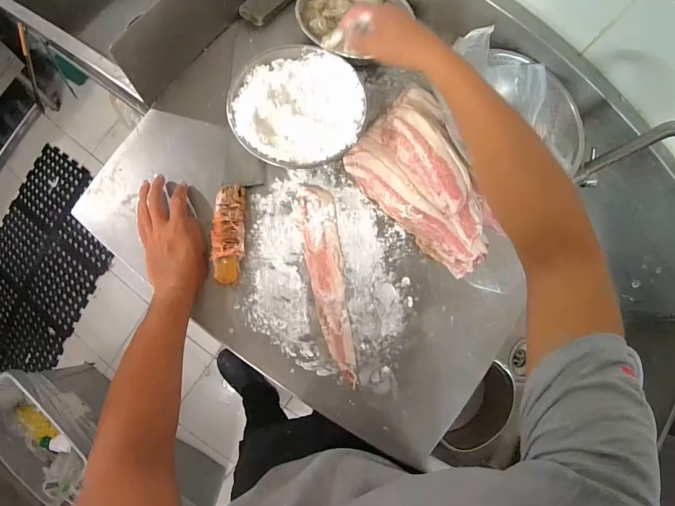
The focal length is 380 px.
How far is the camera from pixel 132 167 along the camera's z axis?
46.7cm

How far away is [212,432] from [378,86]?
1.202 meters

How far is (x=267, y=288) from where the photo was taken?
1.545 ft

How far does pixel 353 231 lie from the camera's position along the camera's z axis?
0.494 m

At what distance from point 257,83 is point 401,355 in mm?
393

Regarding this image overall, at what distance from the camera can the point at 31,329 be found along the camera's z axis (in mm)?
1148

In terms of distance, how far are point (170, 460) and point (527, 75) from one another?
628mm

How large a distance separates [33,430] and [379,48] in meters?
1.328

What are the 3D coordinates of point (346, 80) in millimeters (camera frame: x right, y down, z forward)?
(15, -217, 447)

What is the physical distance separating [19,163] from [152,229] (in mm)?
1454

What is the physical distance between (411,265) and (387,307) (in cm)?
6.3

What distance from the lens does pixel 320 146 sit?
438 millimetres

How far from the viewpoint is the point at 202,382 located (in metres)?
1.230

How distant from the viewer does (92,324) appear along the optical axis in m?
1.189

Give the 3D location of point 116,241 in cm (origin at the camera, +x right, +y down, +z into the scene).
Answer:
(-30.0, -1.3, 45.7)

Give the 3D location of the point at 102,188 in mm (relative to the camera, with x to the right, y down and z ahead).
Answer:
(-328, -88, 457)

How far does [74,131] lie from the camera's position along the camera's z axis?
4.193 ft

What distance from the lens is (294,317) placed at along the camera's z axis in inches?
18.58
